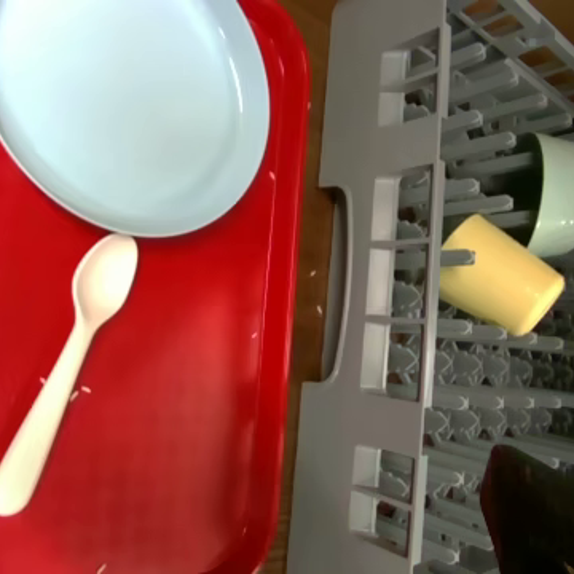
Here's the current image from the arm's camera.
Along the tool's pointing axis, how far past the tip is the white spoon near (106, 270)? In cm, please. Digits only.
19.6
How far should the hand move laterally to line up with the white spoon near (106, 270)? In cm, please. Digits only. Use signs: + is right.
-7.4
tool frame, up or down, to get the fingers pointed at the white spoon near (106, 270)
down
